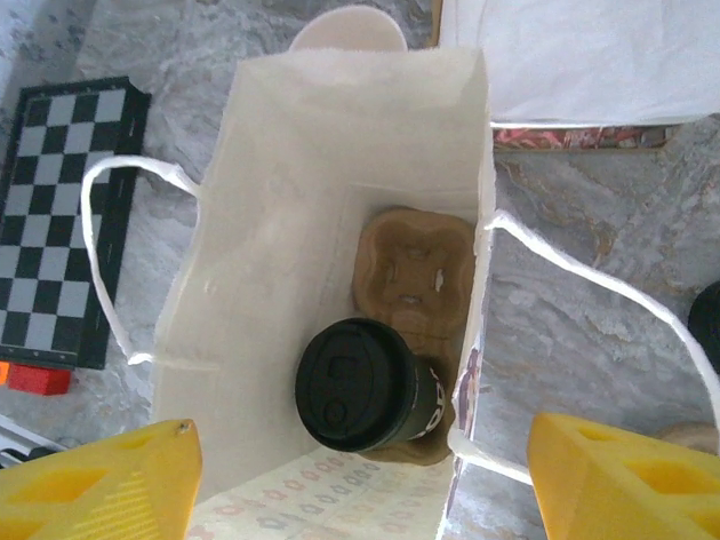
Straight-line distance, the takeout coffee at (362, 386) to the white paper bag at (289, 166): 14.2 centimetres.
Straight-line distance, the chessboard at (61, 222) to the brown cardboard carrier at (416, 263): 43.0 centimetres.
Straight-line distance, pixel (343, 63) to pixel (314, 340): 18.3 centimetres.
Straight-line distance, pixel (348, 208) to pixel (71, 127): 42.8 centimetres.
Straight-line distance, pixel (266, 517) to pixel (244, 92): 20.3 centimetres.
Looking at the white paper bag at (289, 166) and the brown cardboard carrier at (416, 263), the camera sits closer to the white paper bag.
